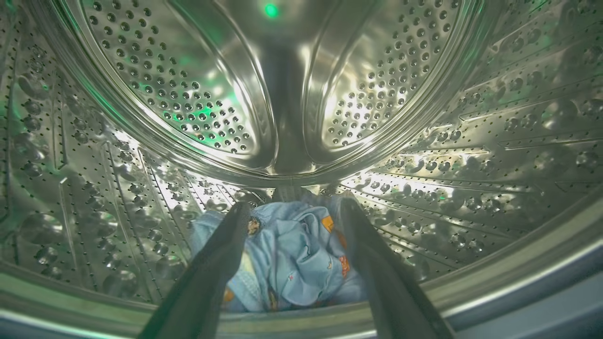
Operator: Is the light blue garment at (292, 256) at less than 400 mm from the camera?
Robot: Yep
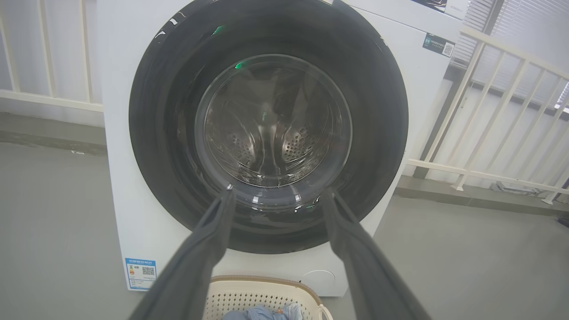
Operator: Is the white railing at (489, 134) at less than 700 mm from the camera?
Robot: Nope
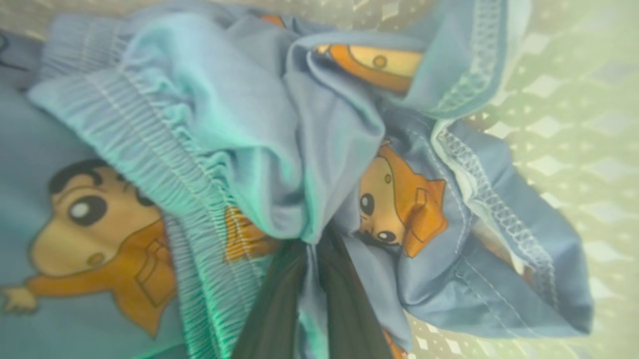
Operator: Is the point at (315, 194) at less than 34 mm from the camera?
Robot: Nope
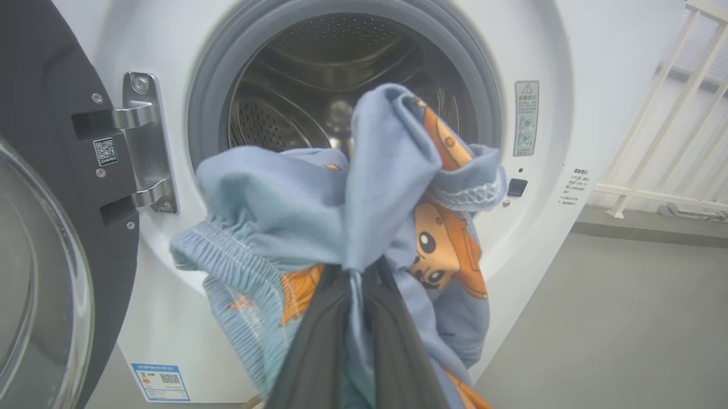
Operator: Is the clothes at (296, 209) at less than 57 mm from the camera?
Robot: Nope
